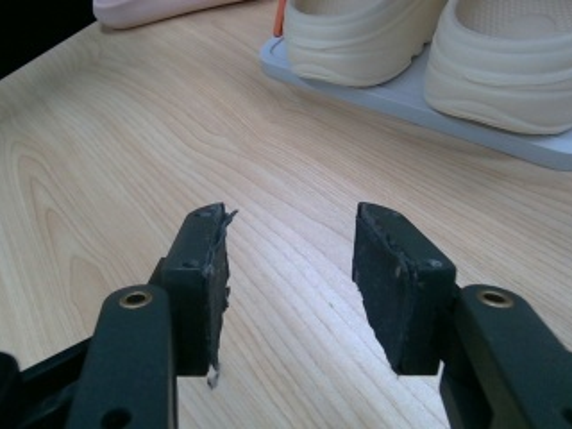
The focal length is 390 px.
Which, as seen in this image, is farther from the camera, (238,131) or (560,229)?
(238,131)

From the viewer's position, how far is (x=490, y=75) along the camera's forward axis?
0.185 m

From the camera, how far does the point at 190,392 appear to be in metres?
0.180

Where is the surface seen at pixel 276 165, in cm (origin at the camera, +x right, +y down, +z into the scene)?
(-0.7, -3.2, 25.3)

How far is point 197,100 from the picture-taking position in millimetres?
315

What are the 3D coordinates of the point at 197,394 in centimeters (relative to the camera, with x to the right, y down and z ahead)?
(-4.1, 8.4, 17.8)

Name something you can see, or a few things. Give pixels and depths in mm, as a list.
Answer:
- cream slippers (365,31): 225 mm

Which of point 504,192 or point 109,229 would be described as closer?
point 504,192

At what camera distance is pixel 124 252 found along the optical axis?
23.7 cm

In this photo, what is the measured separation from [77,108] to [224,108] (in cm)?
15.6

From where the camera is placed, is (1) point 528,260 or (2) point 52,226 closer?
(1) point 528,260

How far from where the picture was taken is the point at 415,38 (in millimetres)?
250

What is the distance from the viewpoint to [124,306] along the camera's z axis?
67 mm

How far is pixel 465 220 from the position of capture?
0.202 m

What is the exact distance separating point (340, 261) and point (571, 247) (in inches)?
4.07

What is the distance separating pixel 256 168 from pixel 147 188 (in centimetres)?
7.9

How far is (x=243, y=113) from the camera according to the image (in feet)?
0.955

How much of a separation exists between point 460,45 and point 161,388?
0.198m
